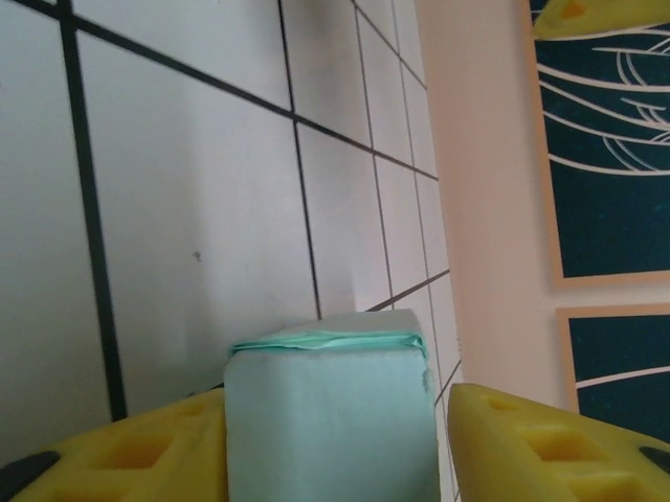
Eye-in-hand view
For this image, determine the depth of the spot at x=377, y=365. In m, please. about 0.077 m
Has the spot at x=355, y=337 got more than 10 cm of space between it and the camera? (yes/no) no
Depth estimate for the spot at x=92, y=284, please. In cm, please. about 9.4 cm
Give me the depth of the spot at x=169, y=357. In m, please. about 0.110 m
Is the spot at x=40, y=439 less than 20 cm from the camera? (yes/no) yes
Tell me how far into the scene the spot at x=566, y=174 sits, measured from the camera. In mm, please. about 433 mm
